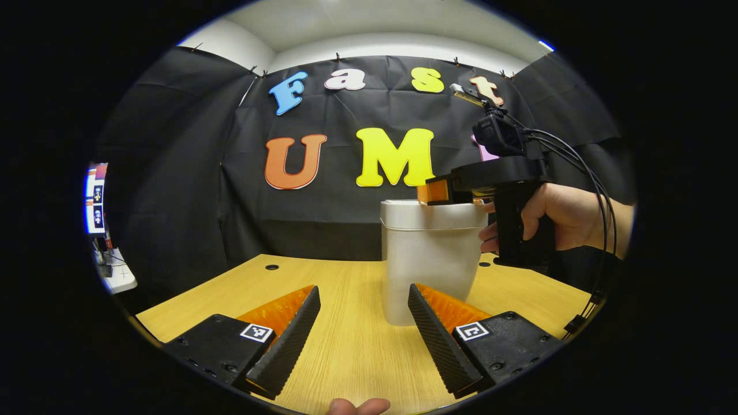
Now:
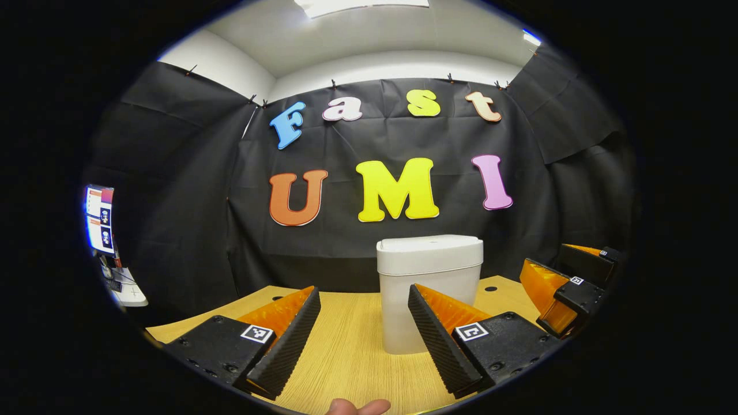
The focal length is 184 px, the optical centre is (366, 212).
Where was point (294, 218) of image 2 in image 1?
[290, 182]
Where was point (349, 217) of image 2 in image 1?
[346, 181]
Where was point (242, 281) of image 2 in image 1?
[233, 250]
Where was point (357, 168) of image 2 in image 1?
[358, 134]
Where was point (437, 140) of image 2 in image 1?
[439, 115]
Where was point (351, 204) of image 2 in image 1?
[350, 168]
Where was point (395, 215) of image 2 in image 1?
[394, 182]
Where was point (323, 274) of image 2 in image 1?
[318, 240]
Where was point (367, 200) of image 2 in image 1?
[366, 165]
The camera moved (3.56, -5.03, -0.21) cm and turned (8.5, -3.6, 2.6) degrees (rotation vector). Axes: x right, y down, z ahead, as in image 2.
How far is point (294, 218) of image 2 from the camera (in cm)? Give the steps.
Match in image 1: (290, 182)
Lens distortion: small
Corrected for the turn = (290, 182) rotated by (-8.5, 3.6, -2.6) degrees = (303, 213)
Disparity in x = 303 - 294 = 9 px, too small to triangulate
Depth by eye ~ 79.9 cm
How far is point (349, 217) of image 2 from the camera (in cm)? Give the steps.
Match in image 1: (346, 181)
Lens distortion: small
Corrected for the turn = (346, 181) rotated by (-8.5, 3.6, -2.6) degrees = (357, 209)
Disparity in x = 357 - 349 = 8 px, too small to triangulate
Depth by eye ~ 77.9 cm
